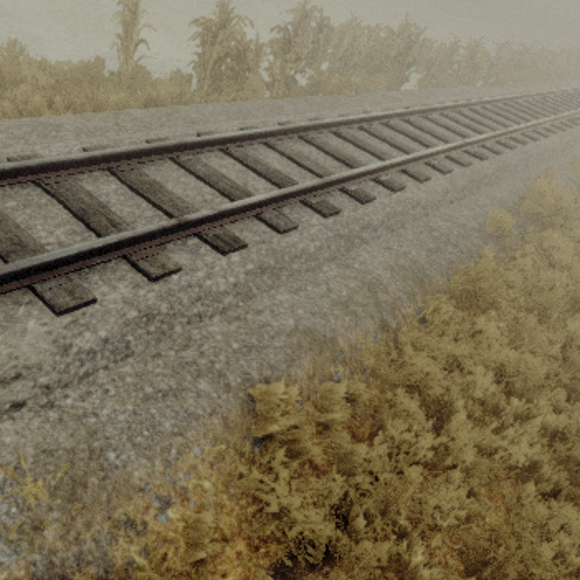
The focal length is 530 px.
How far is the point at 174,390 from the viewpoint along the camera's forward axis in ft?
13.5

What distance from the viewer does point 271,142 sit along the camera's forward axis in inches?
339

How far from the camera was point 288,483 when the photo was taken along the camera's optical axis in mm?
3976

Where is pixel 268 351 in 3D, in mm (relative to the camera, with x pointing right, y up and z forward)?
(-219, -579, 4867)

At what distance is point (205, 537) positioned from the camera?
3456mm

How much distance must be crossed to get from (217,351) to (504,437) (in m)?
3.09

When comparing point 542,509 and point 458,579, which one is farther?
point 542,509

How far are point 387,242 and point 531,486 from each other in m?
3.65

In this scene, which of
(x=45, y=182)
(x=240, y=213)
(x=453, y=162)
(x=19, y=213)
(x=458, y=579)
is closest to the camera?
(x=458, y=579)

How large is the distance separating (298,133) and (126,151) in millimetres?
3695

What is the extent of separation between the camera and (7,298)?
13.6ft

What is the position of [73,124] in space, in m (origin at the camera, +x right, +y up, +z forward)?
(-3.10, 2.32, 7.46)

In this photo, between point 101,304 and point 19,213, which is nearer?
point 101,304

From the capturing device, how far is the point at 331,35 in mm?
16259

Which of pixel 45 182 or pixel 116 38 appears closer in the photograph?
pixel 45 182

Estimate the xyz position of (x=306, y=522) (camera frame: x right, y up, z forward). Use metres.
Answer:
(0.11, -1.69, 3.73)

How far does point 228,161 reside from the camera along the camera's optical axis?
25.3ft

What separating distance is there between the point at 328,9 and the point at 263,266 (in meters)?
28.8

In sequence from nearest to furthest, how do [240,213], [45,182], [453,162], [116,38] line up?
[45,182]
[240,213]
[453,162]
[116,38]

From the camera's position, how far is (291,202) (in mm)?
7047

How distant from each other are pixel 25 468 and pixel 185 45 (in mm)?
15011

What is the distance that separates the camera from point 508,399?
21.0ft
